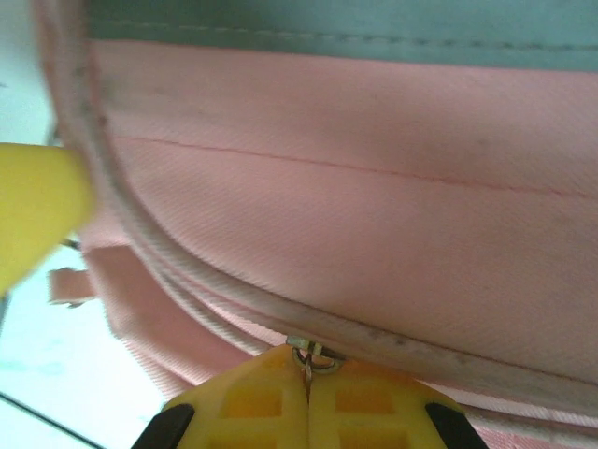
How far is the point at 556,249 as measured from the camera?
62 millimetres

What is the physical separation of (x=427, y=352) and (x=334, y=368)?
0.064 ft

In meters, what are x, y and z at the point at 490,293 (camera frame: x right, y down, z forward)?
(0.034, 0.011, 0.065)

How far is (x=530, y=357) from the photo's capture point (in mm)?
63

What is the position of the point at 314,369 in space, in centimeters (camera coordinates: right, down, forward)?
(0.3, 2.9, 7.5)

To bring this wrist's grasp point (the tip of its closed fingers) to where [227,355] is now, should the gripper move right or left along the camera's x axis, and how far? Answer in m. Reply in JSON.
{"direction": "left", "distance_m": 0.022}

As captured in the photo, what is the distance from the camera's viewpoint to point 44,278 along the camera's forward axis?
0.607ft

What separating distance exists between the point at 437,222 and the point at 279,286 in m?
0.033

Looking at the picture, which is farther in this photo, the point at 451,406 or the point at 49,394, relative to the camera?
the point at 49,394

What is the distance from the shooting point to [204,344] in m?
0.100

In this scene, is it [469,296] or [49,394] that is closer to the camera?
[469,296]

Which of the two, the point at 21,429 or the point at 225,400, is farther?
the point at 21,429

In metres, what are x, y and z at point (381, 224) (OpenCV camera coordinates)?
(0.015, -0.001, 0.068)

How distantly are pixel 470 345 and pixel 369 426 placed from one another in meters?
0.023

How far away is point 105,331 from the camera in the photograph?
185mm

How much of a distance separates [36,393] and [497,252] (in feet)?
0.776

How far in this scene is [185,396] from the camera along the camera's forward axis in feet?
0.219

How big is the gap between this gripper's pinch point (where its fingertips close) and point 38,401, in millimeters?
187

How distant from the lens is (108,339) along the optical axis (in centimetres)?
18.5

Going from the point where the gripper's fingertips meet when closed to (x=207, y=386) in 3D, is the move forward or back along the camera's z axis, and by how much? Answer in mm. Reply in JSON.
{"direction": "back", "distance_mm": 24}

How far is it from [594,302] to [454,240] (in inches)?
0.96

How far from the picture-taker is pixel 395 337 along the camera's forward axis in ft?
0.229

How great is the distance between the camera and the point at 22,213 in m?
0.077

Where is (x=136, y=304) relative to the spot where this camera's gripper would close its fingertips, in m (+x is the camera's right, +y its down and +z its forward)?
(-0.046, -0.014, 0.006)

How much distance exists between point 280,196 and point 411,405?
0.044 metres
